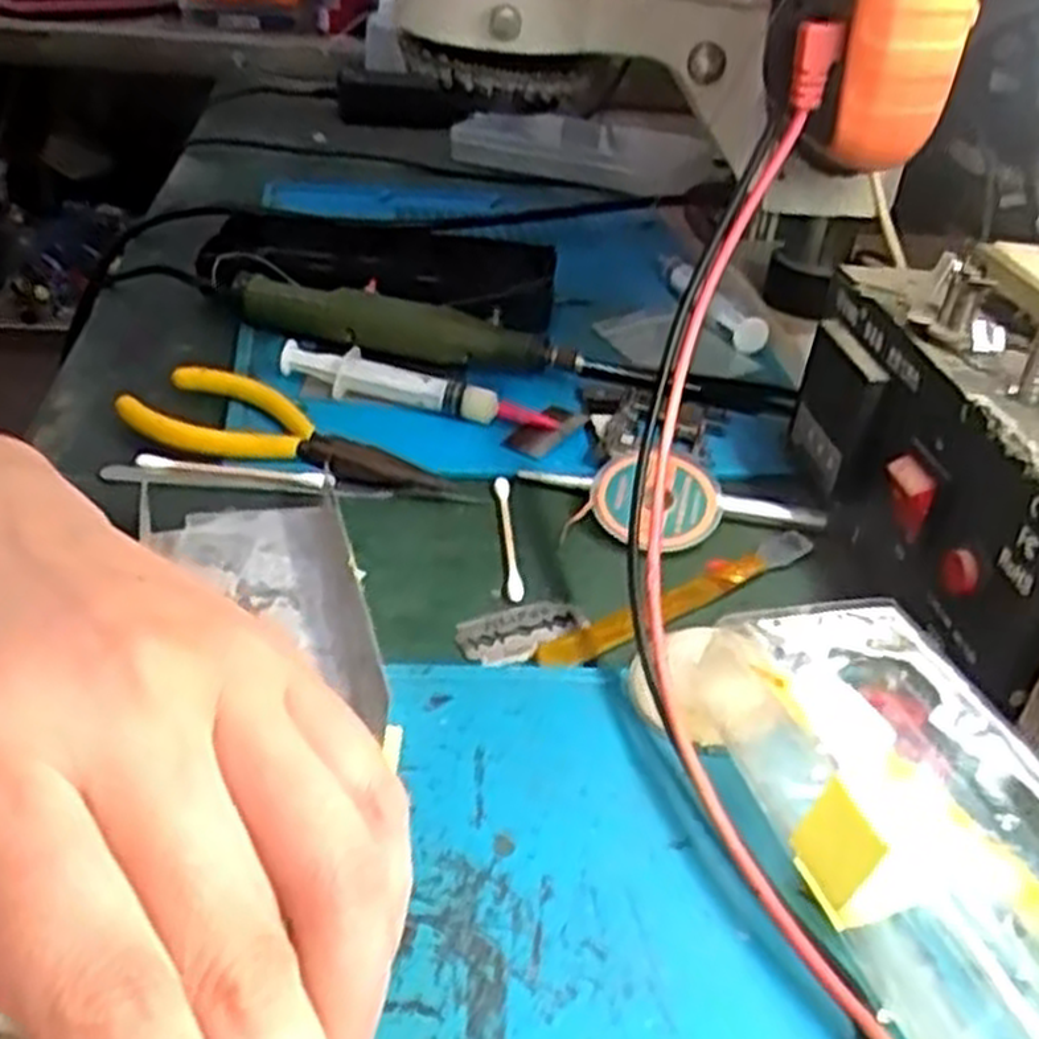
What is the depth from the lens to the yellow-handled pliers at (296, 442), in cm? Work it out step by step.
Opposite edges: (124, 423), (453, 484)
True span parallel to the image plane ≈ 12.7 cm
Span in pixels = √((453 - 124)² + (484 - 423)²) = 335 px
Focal length ≈ 1060 px
Depth = focal length · true span / span in pixels = 1060 · 12.7 / 335 = 40.2 cm
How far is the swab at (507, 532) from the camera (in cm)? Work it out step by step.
Opposite edges: (502, 476), (515, 604)
True span parallel to the image plane ≈ 4.5 cm
Span in pixels = √((515 - 502)² + (604 - 476)²) = 129 px
Depth = focal length · true span / span in pixels = 1060 · 4.5 / 129 = 37.0 cm
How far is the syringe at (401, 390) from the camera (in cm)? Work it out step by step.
Opposite edges: (280, 372), (559, 420)
True span parallel to the image plane ≈ 11.7 cm
Span in pixels = √((559 - 280)² + (420 - 372)²) = 283 px
Depth = focal length · true span / span in pixels = 1060 · 11.7 / 283 = 43.8 cm
